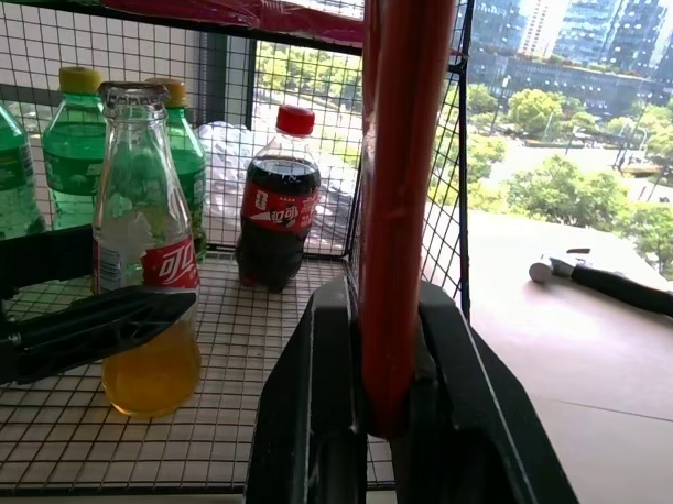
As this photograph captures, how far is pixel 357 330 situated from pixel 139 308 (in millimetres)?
149

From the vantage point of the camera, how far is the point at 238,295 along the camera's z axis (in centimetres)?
36.6

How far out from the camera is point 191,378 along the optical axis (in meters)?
0.24

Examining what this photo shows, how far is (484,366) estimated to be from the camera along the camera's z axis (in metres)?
0.07

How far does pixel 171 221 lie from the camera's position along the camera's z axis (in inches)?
8.29

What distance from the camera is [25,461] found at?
0.682ft

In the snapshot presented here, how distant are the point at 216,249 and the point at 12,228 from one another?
0.16 m

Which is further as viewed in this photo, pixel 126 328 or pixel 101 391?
pixel 101 391

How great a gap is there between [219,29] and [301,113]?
0.15 meters

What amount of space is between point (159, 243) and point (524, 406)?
186mm

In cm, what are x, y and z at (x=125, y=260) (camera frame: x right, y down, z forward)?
(-10.1, 0.4, 20.3)

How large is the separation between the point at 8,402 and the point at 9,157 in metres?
0.17

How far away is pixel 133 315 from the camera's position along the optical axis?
0.609ft

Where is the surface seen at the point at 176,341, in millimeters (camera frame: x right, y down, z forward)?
(-87, 49, 233)

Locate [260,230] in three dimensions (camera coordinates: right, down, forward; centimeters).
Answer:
(-6.0, -1.7, 34.2)

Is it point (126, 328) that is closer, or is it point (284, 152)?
point (126, 328)

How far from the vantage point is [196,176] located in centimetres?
33.4

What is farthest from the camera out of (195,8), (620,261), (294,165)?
(620,261)

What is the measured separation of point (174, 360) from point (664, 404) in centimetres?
37.6

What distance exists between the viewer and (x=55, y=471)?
0.21 metres

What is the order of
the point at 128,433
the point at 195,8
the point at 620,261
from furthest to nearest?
the point at 620,261, the point at 128,433, the point at 195,8

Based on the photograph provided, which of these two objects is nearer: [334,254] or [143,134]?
[143,134]

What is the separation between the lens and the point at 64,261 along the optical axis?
0.24 m
